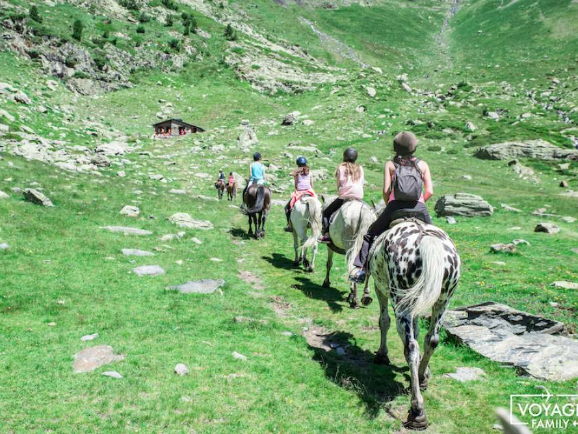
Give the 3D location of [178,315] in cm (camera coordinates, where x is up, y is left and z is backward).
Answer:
(-240, 271, -863)

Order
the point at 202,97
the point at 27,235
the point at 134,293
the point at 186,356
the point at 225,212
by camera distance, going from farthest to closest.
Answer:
the point at 202,97, the point at 225,212, the point at 27,235, the point at 134,293, the point at 186,356

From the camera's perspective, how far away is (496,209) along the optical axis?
2534cm

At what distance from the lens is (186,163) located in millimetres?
37420

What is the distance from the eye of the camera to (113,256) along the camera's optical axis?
39.7 ft

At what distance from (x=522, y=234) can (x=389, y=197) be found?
53.3 feet

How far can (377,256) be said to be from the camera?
7087 millimetres

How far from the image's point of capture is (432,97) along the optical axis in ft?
228

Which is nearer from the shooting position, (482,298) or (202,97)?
(482,298)

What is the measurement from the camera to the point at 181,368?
623cm

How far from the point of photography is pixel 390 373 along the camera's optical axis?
7.19 metres

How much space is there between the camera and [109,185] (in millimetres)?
23016

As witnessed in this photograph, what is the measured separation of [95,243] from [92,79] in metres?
64.0

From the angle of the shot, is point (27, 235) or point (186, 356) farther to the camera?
point (27, 235)

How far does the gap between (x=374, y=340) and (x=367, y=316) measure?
4.92 feet

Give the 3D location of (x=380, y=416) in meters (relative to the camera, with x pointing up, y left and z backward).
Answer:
(-3.24, -1.47, -5.88)

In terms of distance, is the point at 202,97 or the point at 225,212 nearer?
the point at 225,212

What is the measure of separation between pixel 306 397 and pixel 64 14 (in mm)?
93961

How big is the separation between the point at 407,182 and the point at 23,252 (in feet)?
36.9

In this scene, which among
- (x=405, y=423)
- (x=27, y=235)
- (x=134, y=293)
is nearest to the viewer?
(x=405, y=423)

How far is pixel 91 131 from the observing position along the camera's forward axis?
4199cm

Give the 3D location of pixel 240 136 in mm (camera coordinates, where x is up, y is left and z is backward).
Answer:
(10986, 6744, -48806)

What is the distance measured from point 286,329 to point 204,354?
247cm
